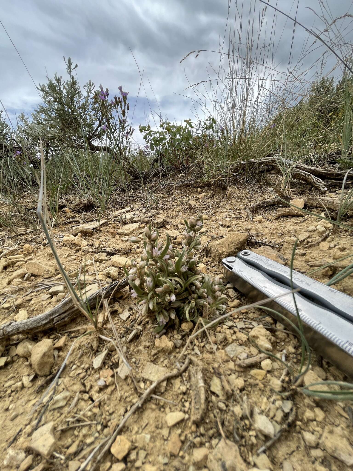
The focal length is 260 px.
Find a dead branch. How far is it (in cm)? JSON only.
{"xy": [278, 432], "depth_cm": 10.9}
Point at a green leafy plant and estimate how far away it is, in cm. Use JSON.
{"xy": [174, 279], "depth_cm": 15.0}
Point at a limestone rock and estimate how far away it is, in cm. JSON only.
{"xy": [228, 245], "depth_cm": 20.9}
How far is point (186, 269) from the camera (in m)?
0.15
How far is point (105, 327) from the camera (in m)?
0.16
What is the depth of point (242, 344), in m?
0.14
